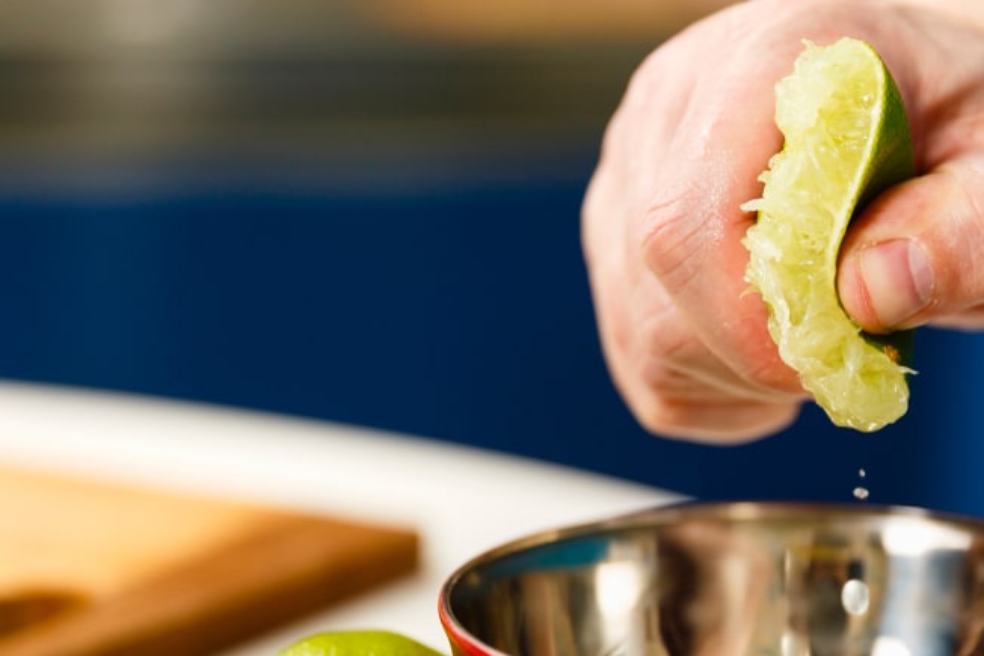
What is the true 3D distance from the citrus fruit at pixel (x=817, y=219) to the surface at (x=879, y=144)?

2.0 cm

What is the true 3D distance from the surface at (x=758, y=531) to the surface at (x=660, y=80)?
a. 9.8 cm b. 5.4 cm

a.

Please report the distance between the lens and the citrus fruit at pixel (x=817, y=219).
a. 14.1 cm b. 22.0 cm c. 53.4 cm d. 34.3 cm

c.

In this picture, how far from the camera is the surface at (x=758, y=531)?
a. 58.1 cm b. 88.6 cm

a.

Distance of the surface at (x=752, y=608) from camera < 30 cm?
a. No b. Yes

a.

